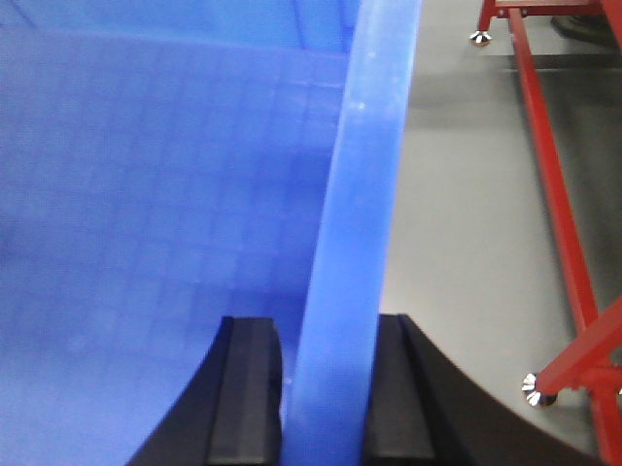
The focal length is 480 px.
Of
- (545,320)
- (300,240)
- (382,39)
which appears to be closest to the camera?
(382,39)

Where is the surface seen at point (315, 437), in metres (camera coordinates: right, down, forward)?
(0.001, 0.041, 0.090)

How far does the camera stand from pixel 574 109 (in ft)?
4.298

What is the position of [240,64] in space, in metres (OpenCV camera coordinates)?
(-0.044, -0.097, 0.308)

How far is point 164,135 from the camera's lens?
293 millimetres

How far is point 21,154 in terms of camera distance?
12.31 inches

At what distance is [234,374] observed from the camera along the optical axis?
0.092m

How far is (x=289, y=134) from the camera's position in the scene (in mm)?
294

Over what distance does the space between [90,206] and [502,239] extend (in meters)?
1.020

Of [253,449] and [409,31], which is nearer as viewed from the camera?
[253,449]

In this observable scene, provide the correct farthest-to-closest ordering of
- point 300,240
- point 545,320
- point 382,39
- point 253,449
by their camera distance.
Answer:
point 545,320 > point 300,240 > point 382,39 > point 253,449

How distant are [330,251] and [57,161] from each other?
0.843ft

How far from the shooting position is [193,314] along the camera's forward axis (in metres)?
0.268

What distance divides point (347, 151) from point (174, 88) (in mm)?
221

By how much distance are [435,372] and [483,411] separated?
13 mm

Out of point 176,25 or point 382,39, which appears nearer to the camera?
point 382,39

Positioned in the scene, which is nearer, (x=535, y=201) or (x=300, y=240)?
(x=300, y=240)

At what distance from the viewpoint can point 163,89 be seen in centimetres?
31.2

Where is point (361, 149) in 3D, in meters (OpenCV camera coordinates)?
(0.013, -0.018, 0.125)

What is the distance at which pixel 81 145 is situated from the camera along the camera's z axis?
0.305 metres

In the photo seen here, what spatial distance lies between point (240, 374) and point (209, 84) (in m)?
0.248

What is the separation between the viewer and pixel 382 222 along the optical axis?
0.386 ft

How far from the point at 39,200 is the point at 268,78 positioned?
0.527ft
